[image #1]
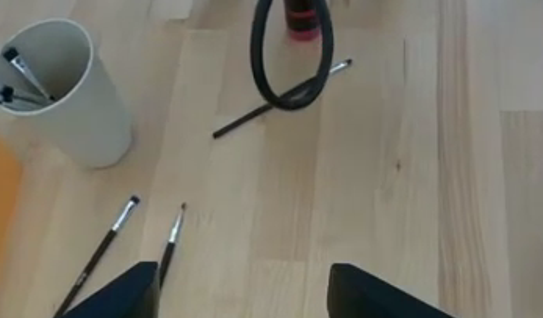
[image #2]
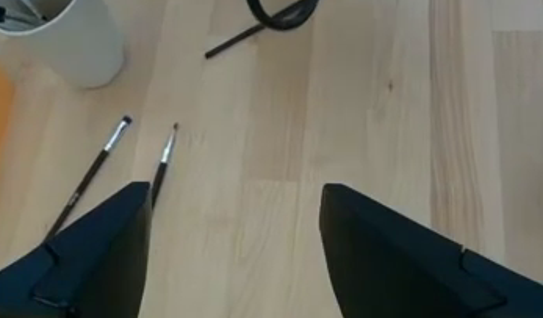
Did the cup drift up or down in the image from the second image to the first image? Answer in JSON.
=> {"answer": "down"}
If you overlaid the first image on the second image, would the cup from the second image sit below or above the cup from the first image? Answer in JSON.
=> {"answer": "above"}
